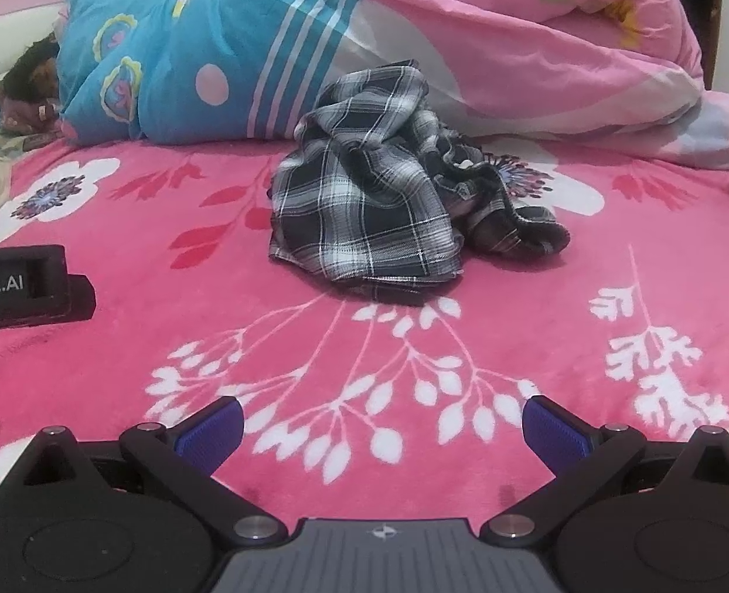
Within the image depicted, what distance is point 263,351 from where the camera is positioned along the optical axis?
0.822 ft

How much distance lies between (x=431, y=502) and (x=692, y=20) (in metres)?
2.439

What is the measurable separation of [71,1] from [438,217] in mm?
1055

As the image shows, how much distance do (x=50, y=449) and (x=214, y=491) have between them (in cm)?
4.2

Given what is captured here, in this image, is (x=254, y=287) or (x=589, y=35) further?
(x=589, y=35)

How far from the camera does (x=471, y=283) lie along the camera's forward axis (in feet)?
0.955

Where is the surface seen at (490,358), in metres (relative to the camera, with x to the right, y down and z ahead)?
(0.069, 0.034, 0.233)

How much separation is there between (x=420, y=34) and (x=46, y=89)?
100.4cm

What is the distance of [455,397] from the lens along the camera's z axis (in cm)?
21.2

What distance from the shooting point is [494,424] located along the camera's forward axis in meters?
0.196

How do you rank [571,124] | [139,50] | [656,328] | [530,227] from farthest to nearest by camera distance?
[139,50]
[571,124]
[530,227]
[656,328]

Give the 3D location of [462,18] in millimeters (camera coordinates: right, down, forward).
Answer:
(102, -300, 393)

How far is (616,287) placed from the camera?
0.280 meters

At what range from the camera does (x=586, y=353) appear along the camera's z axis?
0.750 feet

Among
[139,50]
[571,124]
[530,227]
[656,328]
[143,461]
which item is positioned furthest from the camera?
[139,50]

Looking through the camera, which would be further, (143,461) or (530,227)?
(530,227)

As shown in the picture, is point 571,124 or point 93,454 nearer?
point 93,454

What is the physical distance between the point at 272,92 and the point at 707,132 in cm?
65.0

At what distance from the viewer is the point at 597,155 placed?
50.1 cm

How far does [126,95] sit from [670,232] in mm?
787

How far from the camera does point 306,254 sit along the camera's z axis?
11.66 inches

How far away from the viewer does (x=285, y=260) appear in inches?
13.08

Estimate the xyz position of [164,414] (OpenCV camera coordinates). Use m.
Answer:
(-0.107, 0.063, 0.210)
